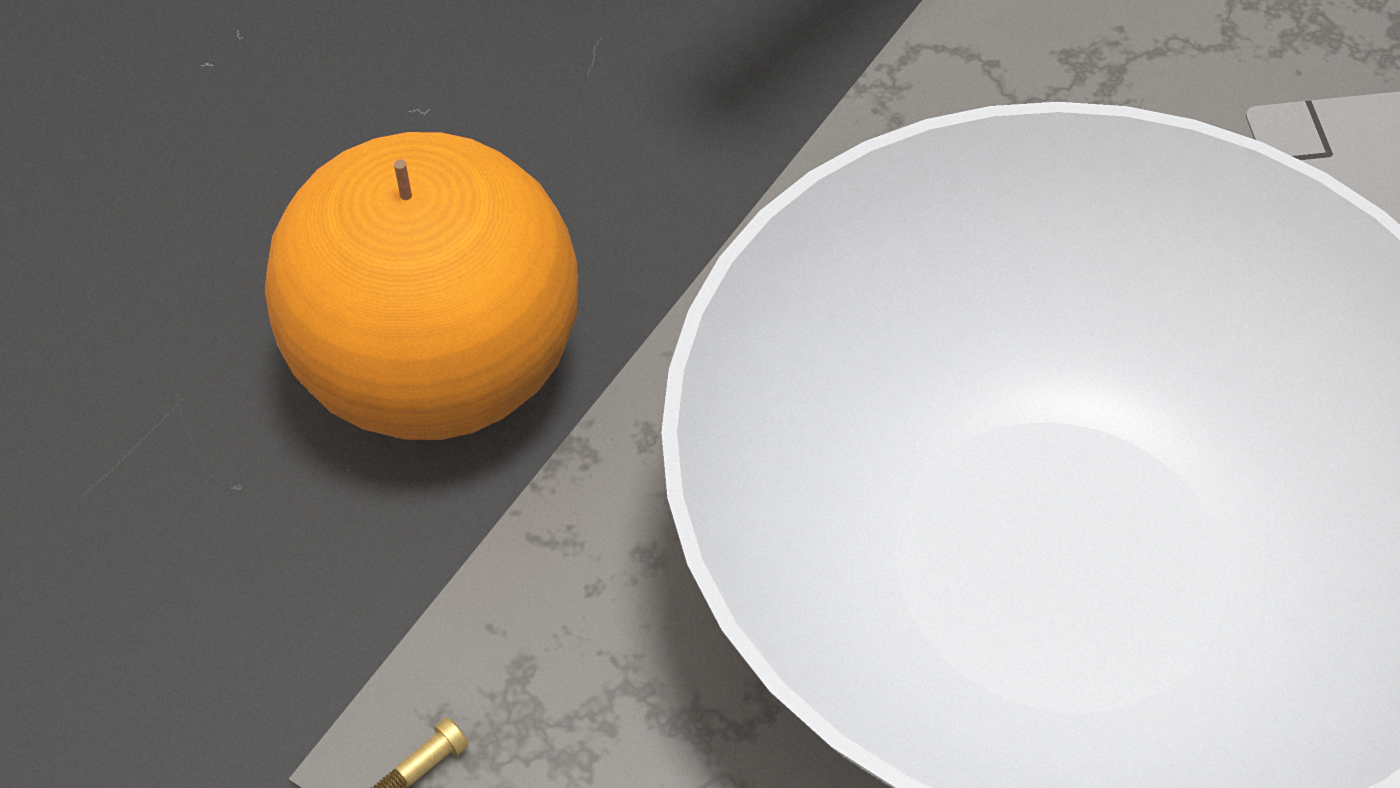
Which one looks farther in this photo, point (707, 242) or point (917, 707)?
point (707, 242)

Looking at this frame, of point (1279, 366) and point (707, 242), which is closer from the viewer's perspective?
point (1279, 366)

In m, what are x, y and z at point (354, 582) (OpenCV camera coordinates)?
(-0.076, 0.041, 0.431)

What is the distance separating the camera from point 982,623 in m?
0.420

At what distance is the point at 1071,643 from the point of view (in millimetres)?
417

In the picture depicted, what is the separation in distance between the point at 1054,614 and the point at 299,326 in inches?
6.77

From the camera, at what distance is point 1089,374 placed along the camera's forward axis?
452 mm

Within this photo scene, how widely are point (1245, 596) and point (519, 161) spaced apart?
207mm

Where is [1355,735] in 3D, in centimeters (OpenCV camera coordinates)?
(12.6, 6.6, 37.8)

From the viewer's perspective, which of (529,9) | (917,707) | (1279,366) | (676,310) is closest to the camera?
(917,707)

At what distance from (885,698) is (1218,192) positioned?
135mm

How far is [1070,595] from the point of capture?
1.390ft

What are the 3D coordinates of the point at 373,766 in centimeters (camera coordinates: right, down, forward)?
(-6.8, 7.7, 40.6)

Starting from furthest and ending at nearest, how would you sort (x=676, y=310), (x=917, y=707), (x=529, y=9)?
(x=529, y=9) > (x=676, y=310) > (x=917, y=707)

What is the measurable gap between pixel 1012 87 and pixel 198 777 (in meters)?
0.265

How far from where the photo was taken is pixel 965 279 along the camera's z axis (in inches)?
17.61

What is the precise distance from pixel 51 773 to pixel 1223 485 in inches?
10.21

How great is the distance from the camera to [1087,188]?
44.1 cm

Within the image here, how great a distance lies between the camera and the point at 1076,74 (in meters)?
0.513

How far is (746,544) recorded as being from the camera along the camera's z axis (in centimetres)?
40.2

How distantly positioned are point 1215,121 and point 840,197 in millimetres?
131

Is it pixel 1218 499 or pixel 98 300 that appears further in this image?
pixel 98 300

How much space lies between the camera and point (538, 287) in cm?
41.6
